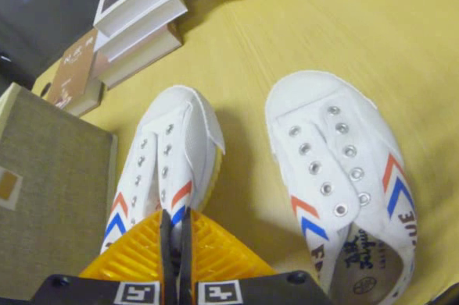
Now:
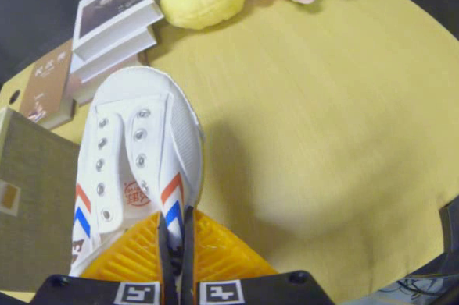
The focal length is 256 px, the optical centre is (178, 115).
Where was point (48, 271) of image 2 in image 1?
[47, 271]
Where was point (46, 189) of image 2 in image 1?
[56, 179]
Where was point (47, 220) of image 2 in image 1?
[54, 216]
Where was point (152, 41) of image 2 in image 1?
[183, 9]
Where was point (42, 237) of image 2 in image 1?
[47, 236]
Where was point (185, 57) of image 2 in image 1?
[223, 25]
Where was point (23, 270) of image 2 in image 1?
[16, 270]
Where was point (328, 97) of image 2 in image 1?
[395, 56]
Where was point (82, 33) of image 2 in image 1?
[104, 8]
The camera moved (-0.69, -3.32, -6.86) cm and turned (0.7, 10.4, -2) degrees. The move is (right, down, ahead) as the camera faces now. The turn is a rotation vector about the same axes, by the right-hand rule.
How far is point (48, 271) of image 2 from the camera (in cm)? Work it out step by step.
Match in image 1: (47, 271)
Lens distortion: too large to triangulate
Depth by eye ≈ 22.2 cm
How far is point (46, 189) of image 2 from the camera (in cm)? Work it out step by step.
Match in image 1: (56, 179)
Lens distortion: too large to triangulate
Depth by eye ≈ 28.7 cm
